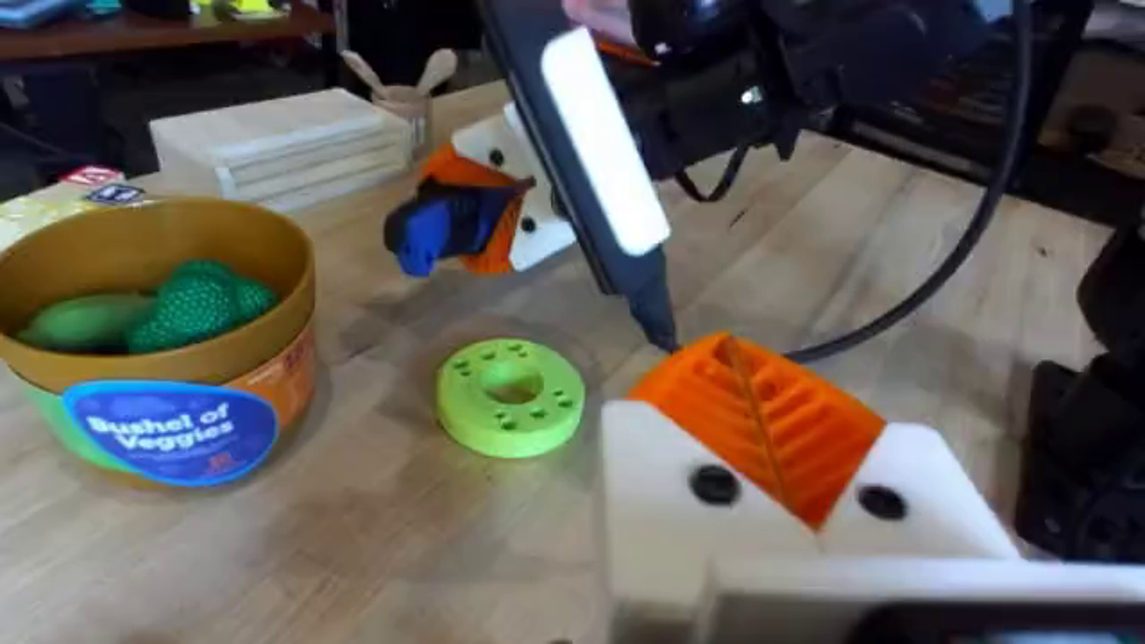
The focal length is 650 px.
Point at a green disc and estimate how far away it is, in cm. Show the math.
Pixel: (510, 387)
Opposite edges: (437, 398), (584, 398)
Span in the image = 584 − 437 = 147 px
True span ≈ 8.5 cm
Depth = focal length × true span / span in the image = 650 × 8.5 / 147 = 37.6 cm
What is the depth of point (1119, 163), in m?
1.57
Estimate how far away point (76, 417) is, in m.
0.27
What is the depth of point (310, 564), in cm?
30.2
